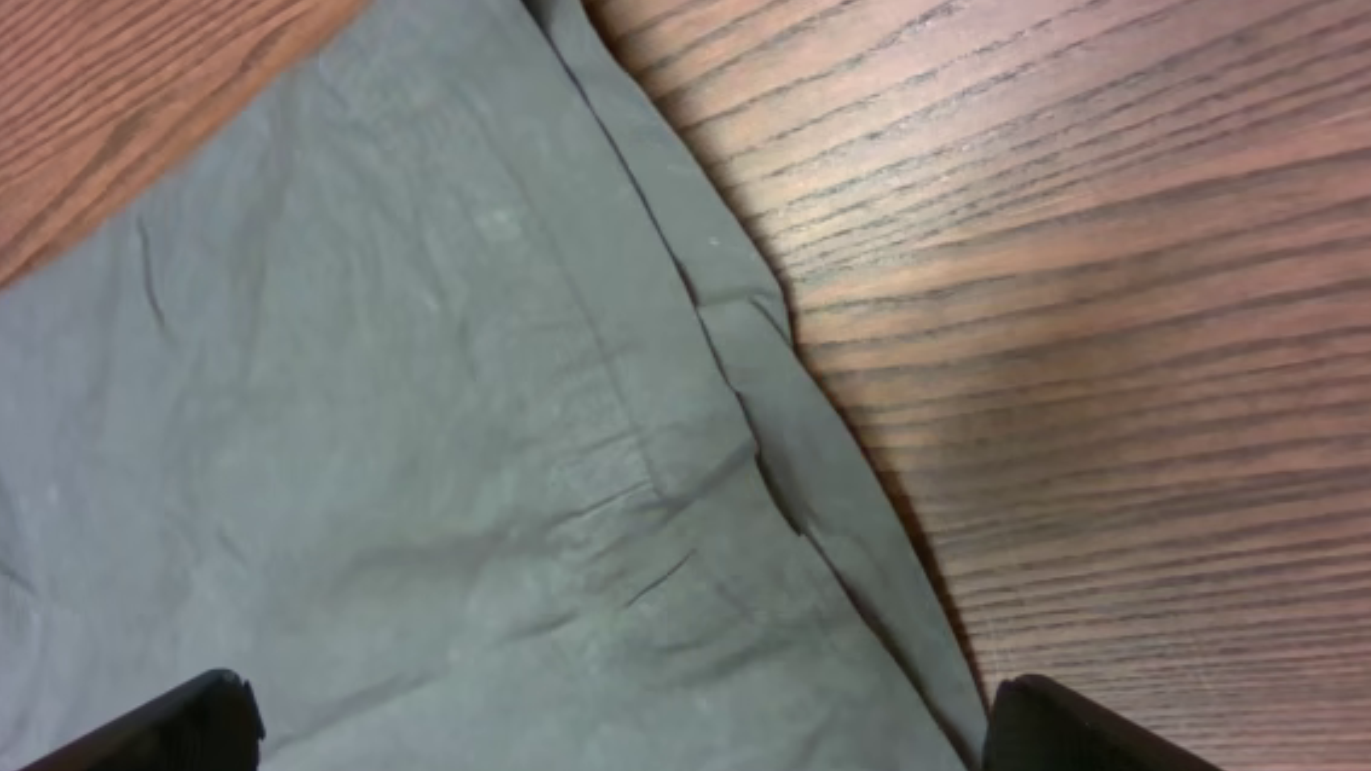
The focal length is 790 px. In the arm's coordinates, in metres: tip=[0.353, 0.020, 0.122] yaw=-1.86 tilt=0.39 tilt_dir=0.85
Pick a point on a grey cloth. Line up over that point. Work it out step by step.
Grey cloth: pixel (383, 441)
Going straight down, the gripper lands at: (795, 434)
Error right in the image ~ -0.139 m
Error up in the image ~ -0.017 m
Image right, in the arm's axes = (cos(yaw), sin(yaw)) = (cos(-1.86), sin(-1.86)) = (-0.285, -0.958)
Image up, in the arm's axes = (-sin(yaw), cos(yaw)) = (0.958, -0.285)
Move = error right * image right + error up * image up = -0.139 * (-0.285, -0.958) + (-0.017) * (0.958, -0.285) = (0.023, 0.138) m
Goal = tip + move = (0.353, 0.020) + (0.023, 0.138) = (0.376, 0.158) m
Distance to move = sqrt(0.023**2 + 0.138**2) = 0.140 m
Lined up to begin with (within 0.02 m)? 0.140 >= 0.02, so no
